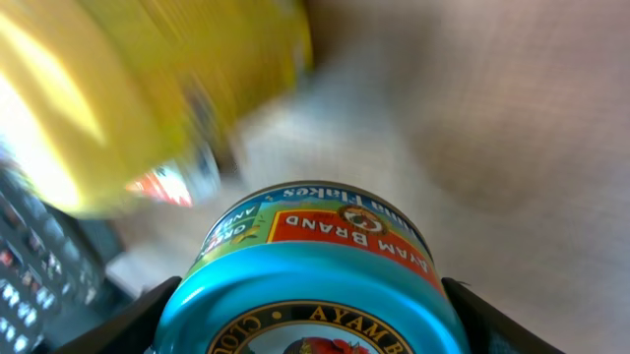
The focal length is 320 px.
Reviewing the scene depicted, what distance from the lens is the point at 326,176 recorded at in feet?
0.499

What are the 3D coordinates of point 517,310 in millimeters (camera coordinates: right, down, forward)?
(85, 56, 132)

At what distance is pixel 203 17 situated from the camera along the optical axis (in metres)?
0.073

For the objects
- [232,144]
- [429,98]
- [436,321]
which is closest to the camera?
[436,321]

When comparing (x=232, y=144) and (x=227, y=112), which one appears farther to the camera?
(x=232, y=144)

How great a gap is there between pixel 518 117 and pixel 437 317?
0.066 metres

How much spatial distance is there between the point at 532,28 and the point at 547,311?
0.350 ft

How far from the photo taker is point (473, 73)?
9.5 cm

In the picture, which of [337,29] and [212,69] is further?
[337,29]

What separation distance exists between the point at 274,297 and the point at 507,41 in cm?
8.9

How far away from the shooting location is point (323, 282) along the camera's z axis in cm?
6.1

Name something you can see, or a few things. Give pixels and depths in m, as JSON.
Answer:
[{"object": "blue can", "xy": [310, 286], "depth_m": 0.062}]

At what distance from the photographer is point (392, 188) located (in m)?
0.134

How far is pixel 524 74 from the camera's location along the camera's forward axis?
8.8 centimetres

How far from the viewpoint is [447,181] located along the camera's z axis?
0.119 m

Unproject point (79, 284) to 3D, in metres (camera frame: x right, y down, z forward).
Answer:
(-0.298, 0.139, 0.404)

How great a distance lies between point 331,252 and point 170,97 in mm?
49

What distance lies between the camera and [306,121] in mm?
141
